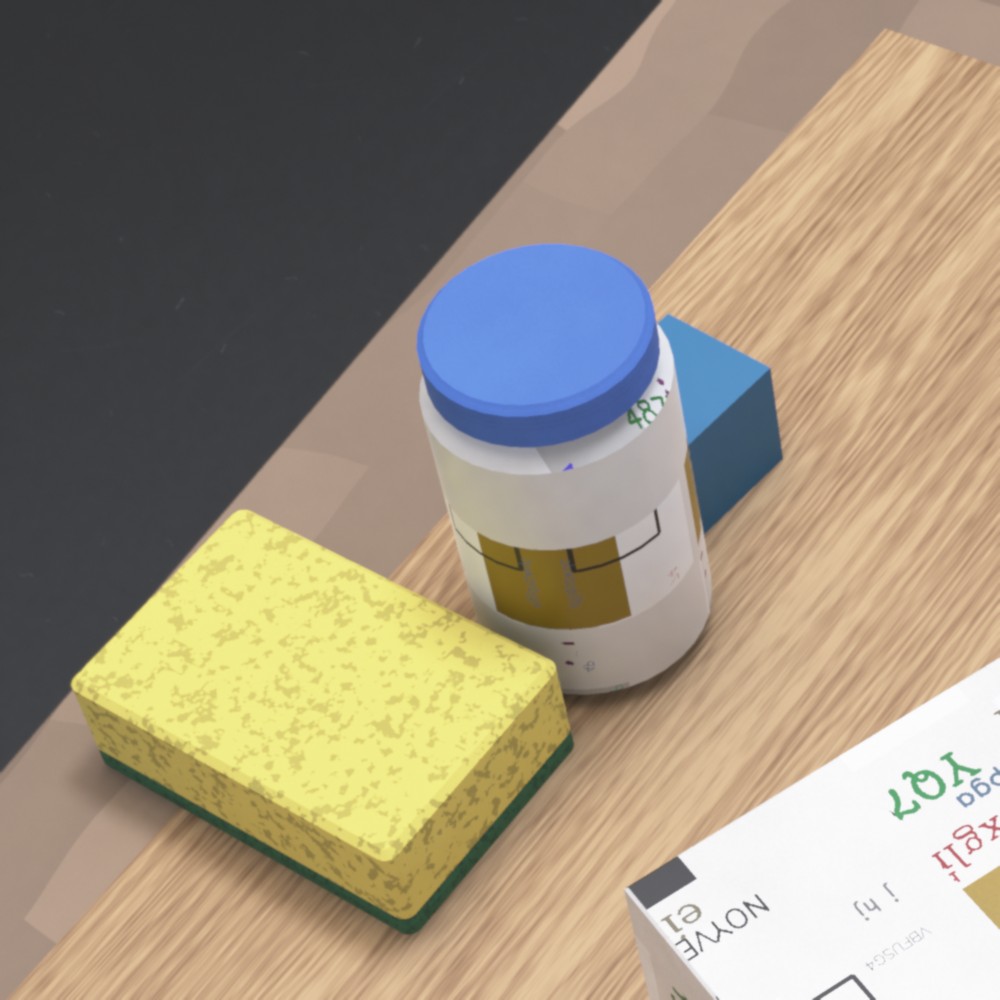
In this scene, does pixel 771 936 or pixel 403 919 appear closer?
pixel 771 936

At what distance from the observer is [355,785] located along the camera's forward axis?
2.519 feet

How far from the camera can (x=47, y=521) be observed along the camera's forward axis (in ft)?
6.644

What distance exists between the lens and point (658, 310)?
91.2cm

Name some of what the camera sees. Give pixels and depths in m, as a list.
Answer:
- jar (566, 463): 0.748 m

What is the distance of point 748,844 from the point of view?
2.349 feet

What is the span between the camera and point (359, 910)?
78.6cm

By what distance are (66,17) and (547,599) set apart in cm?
168.0

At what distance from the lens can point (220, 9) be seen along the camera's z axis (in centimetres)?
235.5

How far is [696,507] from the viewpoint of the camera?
80.0 cm

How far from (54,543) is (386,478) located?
115.5 cm

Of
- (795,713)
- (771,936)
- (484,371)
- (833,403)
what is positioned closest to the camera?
(771,936)

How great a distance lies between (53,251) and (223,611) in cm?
142.5

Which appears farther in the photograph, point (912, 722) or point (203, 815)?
point (203, 815)

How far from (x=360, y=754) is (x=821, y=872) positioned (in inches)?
5.09

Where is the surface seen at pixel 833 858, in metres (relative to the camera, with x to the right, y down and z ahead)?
(0.077, 0.083, 0.710)

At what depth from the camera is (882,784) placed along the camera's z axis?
0.721 metres

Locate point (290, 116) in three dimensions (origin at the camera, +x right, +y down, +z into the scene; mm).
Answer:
(-154, -281, 2258)
